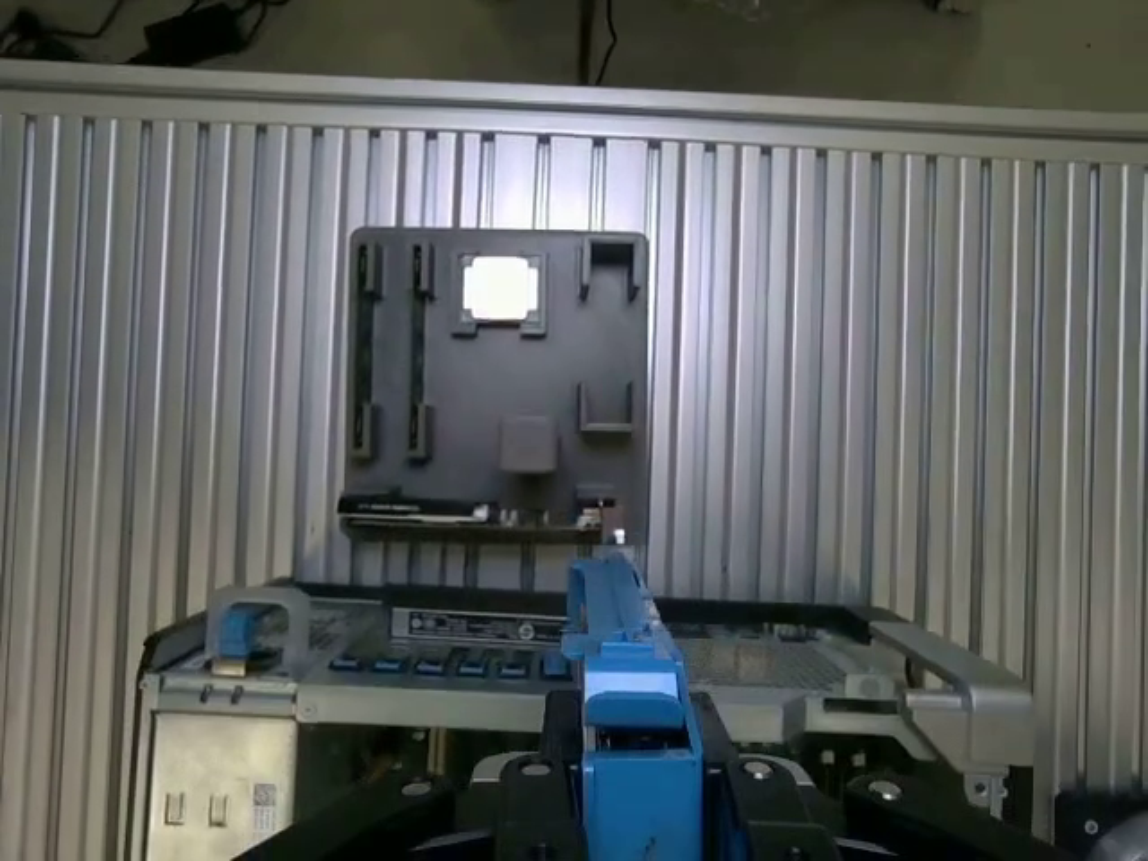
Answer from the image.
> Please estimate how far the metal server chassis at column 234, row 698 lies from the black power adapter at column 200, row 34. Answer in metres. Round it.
1.42
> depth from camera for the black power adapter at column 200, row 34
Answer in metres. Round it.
1.30
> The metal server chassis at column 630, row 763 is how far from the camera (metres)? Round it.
0.10
